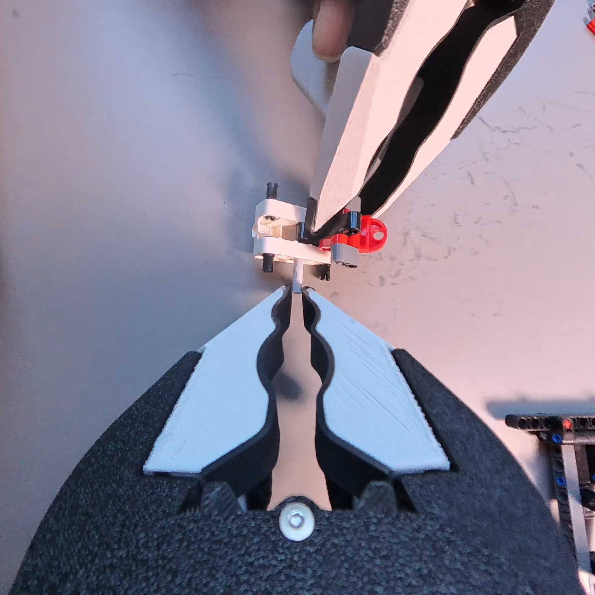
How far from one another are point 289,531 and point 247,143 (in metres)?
0.167

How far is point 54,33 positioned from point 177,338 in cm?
15.1

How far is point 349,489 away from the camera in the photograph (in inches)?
2.78

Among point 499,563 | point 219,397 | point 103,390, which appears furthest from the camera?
point 103,390

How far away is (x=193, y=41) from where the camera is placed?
6.61 inches

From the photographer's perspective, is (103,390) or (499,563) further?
(103,390)

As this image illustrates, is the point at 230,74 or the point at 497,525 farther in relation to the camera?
the point at 230,74

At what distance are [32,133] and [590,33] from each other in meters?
0.333

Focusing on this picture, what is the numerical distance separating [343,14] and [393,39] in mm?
26

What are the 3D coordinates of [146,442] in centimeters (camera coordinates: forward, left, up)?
(6.6, 3.3, -3.3)

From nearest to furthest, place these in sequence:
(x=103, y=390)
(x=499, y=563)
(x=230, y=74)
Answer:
(x=499, y=563) → (x=103, y=390) → (x=230, y=74)

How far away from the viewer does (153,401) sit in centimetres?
7.7

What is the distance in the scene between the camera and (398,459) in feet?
0.205

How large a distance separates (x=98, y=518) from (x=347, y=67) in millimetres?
137

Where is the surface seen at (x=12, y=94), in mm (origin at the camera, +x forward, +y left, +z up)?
(148, 127, 89)

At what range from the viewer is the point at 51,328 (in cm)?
13.7

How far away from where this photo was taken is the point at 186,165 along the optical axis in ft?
0.520

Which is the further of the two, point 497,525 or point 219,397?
point 219,397

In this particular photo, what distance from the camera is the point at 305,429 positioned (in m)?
0.150

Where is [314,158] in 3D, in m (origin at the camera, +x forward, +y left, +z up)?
(0.171, -0.009, 0.071)

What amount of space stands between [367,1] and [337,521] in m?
0.134

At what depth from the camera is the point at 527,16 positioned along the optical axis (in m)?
0.129

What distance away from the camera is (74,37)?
157 mm
